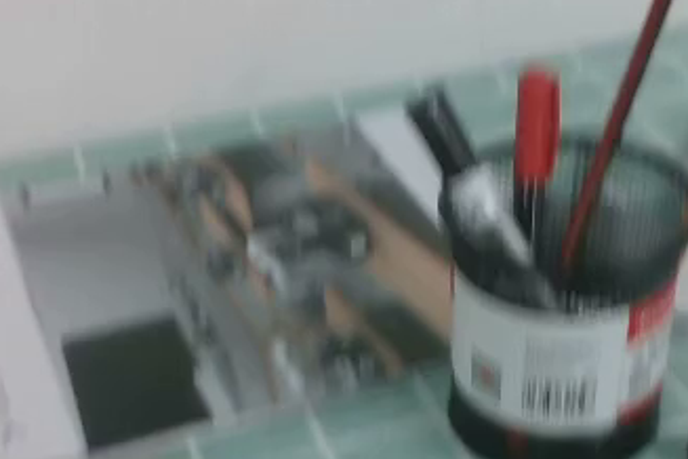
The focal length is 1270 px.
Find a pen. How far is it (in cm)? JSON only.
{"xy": [541, 95], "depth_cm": 44.3}
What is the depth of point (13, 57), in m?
0.654
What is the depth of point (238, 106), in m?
0.711
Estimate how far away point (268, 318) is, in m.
0.563
